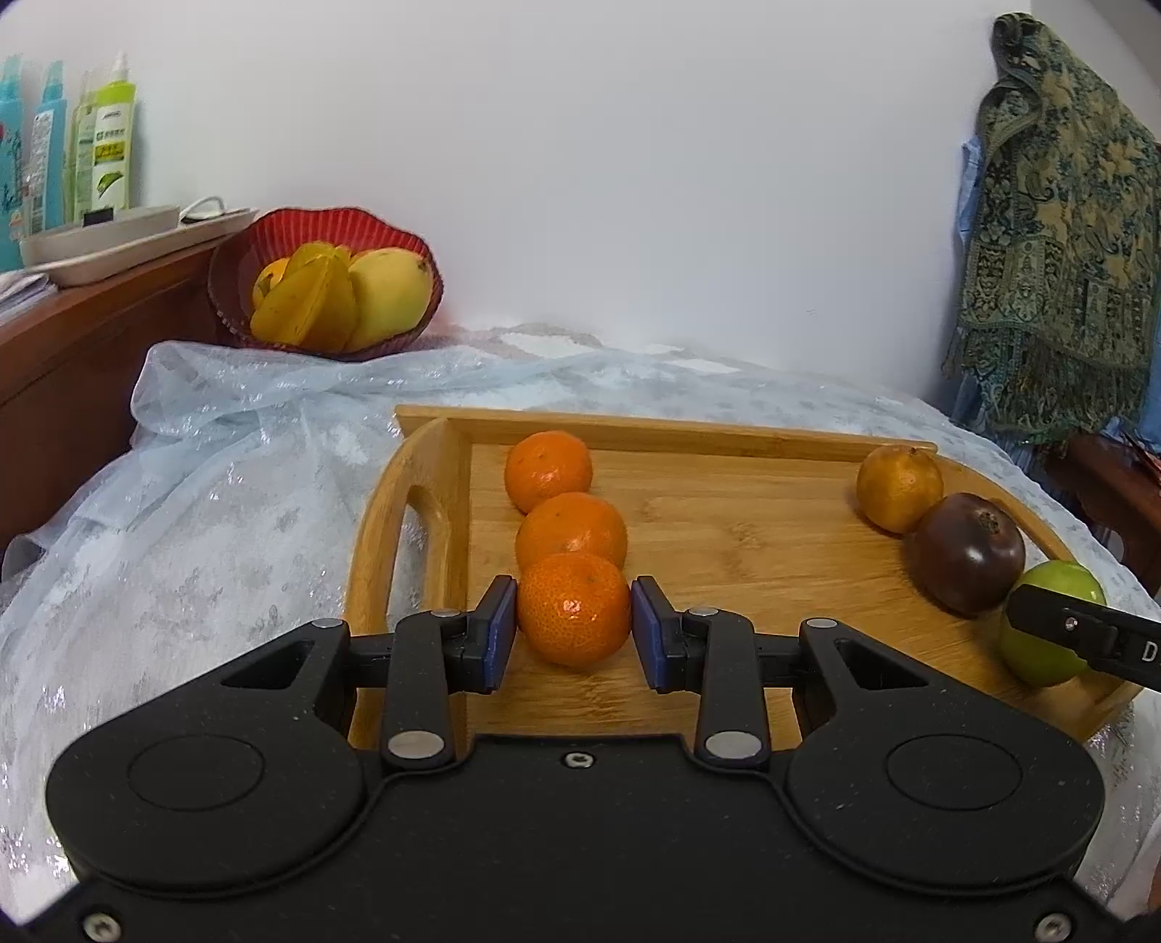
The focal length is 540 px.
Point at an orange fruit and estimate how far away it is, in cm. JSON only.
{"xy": [570, 597], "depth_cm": 14.1}
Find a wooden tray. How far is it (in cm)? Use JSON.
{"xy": [744, 519], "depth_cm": 26.7}
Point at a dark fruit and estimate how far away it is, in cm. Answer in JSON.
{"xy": [965, 551], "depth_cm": 20.5}
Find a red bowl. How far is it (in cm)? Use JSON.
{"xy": [272, 237], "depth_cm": 43.6}
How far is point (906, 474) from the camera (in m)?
0.252
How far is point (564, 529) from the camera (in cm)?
19.0
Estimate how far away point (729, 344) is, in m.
0.657
